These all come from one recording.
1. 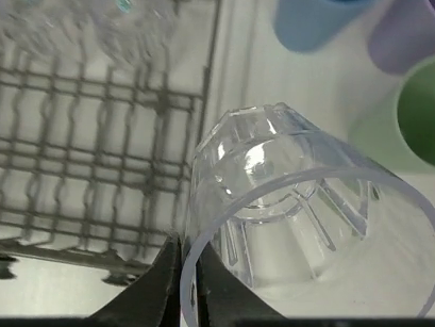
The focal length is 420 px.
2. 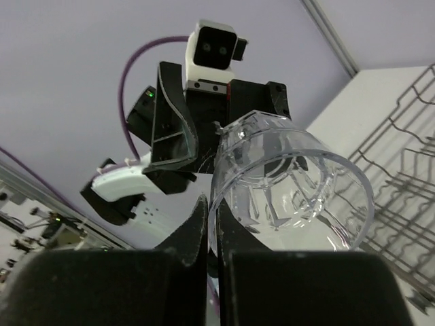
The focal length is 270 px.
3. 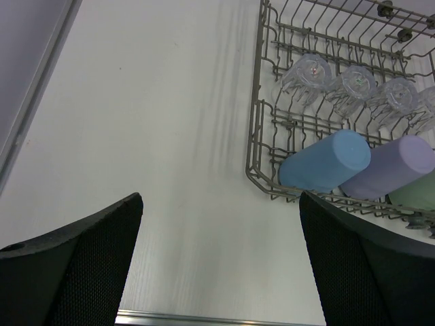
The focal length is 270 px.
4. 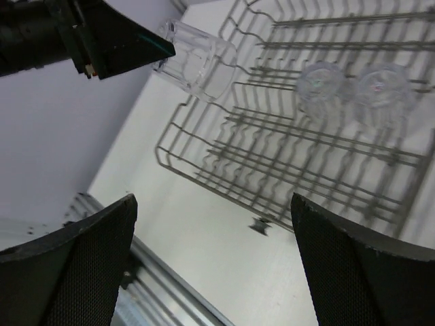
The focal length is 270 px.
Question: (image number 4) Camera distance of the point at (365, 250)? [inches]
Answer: The photo places the point at (365, 250) at a depth of 3.0 in.

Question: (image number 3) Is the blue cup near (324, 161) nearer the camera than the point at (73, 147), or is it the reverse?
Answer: From the camera's viewpoint, the closer of the blue cup near (324, 161) and the point at (73, 147) is the blue cup near (324, 161).

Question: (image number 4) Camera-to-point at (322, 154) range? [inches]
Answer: Looking through the camera, the point at (322, 154) is about 17.3 in away.

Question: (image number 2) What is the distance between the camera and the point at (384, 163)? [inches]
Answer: The distance between the lens and the point at (384, 163) is 24.2 in.

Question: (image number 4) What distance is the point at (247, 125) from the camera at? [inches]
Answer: Along the camera's viewing axis, the point at (247, 125) is 21.7 in out.

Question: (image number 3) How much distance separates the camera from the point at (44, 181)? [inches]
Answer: Measured from the camera, the point at (44, 181) is 15.7 in away.

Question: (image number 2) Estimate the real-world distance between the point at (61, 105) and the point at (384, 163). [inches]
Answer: As the crow flies, the point at (61, 105) to the point at (384, 163) is 33.9 in.

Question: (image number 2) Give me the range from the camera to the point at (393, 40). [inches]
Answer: The camera depth at the point at (393, 40) is 29.4 in.

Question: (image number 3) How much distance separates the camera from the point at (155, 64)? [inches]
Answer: In camera coordinates, the point at (155, 64) has a depth of 19.8 in.

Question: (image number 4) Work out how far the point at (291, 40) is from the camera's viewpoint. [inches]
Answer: The point at (291, 40) has a depth from the camera of 22.3 in.

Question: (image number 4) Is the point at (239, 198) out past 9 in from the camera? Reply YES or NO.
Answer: YES.

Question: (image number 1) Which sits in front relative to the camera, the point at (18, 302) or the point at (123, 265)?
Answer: The nearer to the camera, of the point at (18, 302) and the point at (123, 265), is the point at (123, 265).

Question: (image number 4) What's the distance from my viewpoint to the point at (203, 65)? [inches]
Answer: The point at (203, 65) lies at roughly 12.3 in from the camera.

